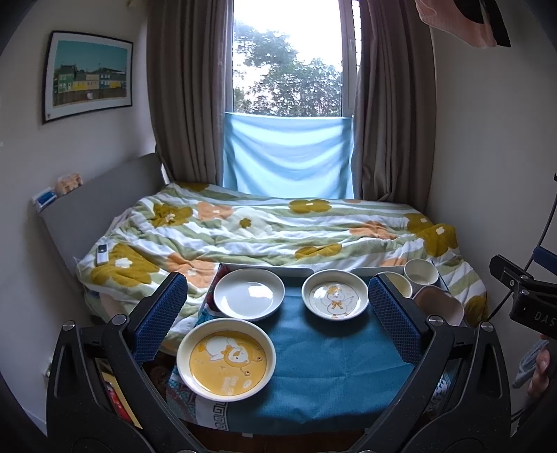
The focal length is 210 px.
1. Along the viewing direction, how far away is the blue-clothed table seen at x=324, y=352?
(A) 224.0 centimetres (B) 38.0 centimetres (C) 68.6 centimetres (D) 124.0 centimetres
B
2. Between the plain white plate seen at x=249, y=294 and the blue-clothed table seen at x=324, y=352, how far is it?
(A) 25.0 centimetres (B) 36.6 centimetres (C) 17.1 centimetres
A
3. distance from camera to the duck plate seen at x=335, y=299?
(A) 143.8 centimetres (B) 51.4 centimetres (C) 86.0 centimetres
B
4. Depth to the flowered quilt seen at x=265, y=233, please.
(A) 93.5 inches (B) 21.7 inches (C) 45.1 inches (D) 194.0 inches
C
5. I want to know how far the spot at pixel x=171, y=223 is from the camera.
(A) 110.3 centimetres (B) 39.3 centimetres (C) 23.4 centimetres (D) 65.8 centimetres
A
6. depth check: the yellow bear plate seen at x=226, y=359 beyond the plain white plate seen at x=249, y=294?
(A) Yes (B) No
B
